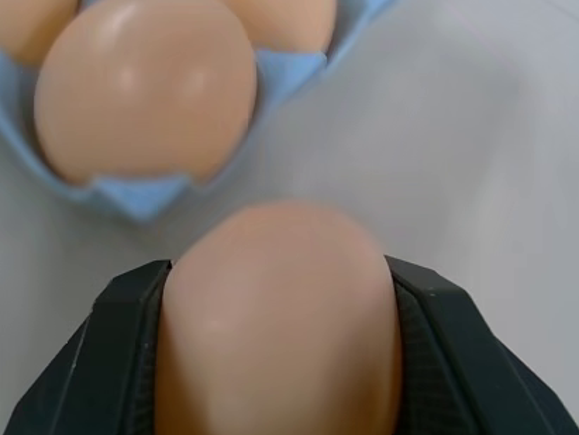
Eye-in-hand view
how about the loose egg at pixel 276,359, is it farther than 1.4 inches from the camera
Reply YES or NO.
YES

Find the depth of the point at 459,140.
Its depth is about 7.2 inches.

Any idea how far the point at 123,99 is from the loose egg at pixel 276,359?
I get 2.5 inches.

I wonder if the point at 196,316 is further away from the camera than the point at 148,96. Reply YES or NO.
NO

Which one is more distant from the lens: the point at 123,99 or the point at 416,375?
It would be the point at 123,99.

